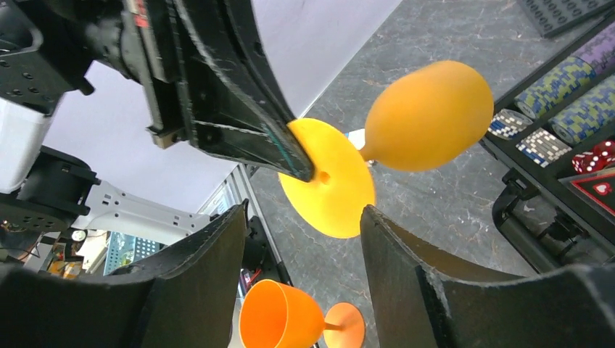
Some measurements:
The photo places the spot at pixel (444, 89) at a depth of two hundred twenty-three millimetres.
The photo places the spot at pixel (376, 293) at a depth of one hundred sixteen millimetres.
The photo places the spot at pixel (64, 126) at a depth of six hundred fifty-eight millimetres.
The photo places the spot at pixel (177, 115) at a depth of two hundred three millimetres.
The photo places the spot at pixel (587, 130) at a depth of three hundred seventeen millimetres.
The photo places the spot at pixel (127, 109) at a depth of six hundred eighty-nine millimetres.
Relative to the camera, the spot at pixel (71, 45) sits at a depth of two hundred twenty-five millimetres.
